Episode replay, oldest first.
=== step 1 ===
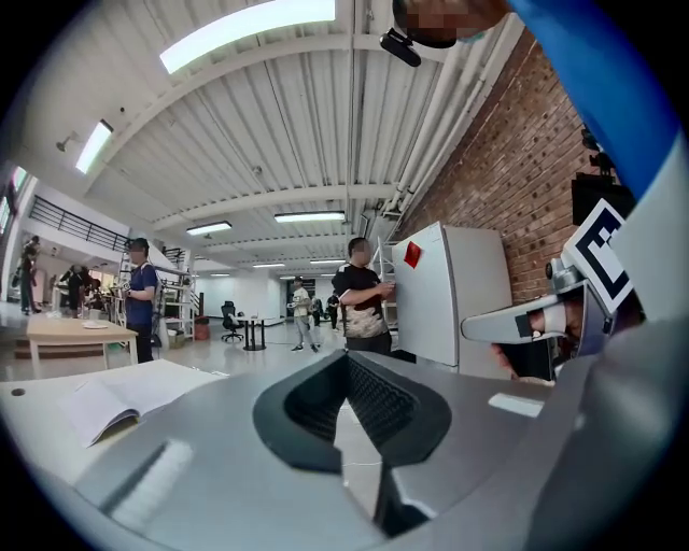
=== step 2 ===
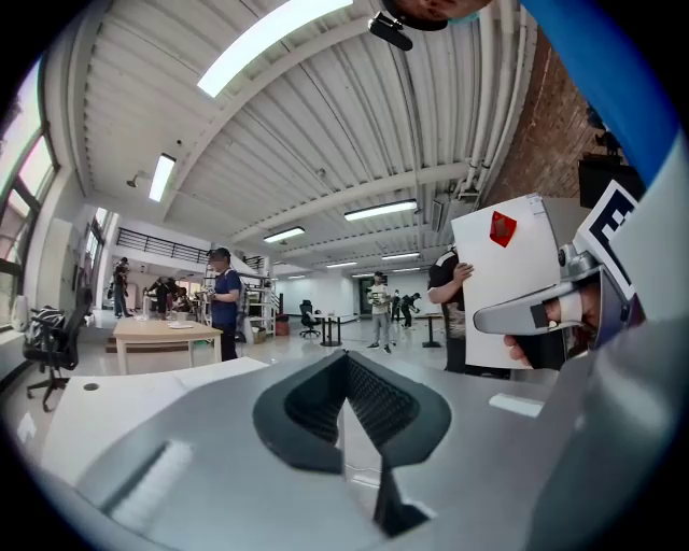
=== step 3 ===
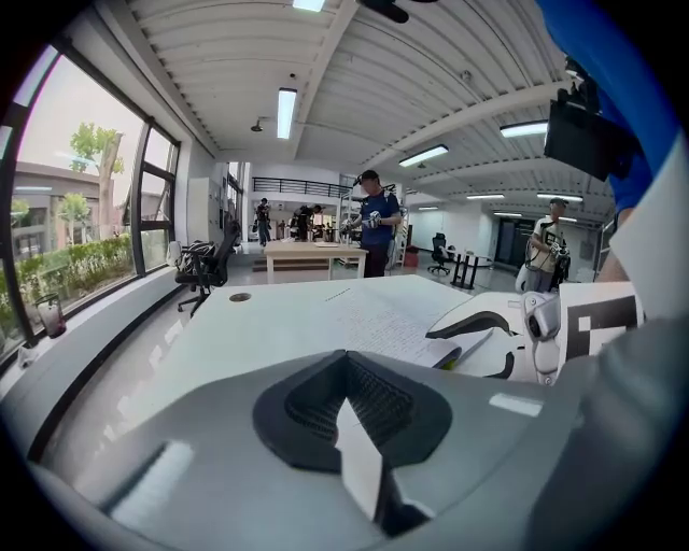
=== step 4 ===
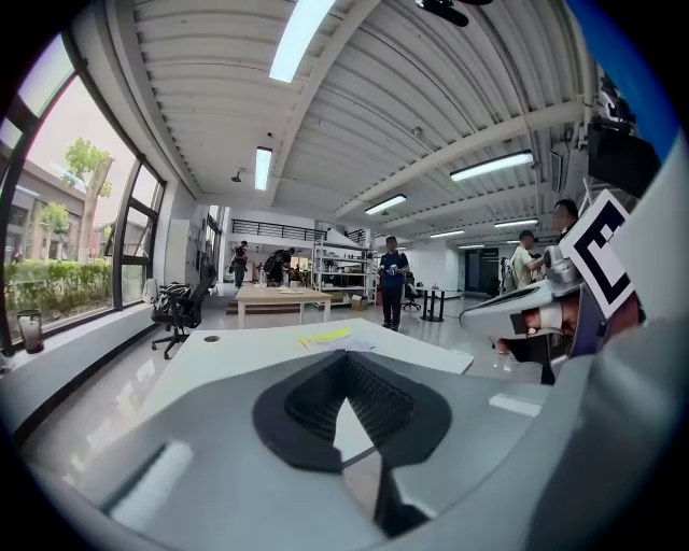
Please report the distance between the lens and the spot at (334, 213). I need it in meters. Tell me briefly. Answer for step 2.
3.33 meters or so.
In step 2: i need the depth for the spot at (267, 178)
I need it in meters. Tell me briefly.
Roughly 2.17 meters.
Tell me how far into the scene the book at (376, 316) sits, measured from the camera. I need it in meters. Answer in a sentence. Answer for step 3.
I'd say 0.35 meters.
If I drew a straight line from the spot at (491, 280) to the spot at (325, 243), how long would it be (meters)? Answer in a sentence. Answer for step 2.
It comes to 4.63 meters.
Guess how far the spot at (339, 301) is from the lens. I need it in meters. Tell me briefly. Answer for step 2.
About 5.76 meters.
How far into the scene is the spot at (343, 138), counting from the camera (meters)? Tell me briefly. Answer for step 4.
Roughly 1.90 meters.
